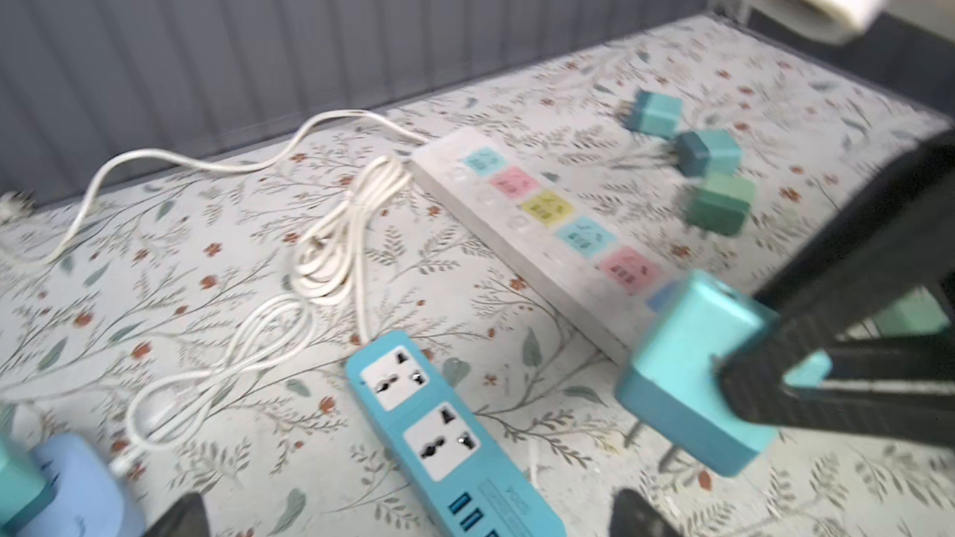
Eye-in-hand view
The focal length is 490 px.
- Hand placement for shoving the teal power strip @ (x=505, y=528) away from the gripper: left or right side of it, from the camera's view?
= left
- After mirroring the image left-to-right, on which side of the gripper, right or left, would the teal power strip @ (x=505, y=528) sit?
= left
- A helper must lay a rope straight from the camera to one object. Which requires the shortest rope, the teal power strip @ (x=505, y=528) or the light-blue cube socket @ (x=711, y=318)?
= the light-blue cube socket
- Of the light-blue cube socket @ (x=711, y=318) and the teal power strip @ (x=505, y=528), is the light-blue cube socket @ (x=711, y=318) the one that isn't nearer the camera?
= no
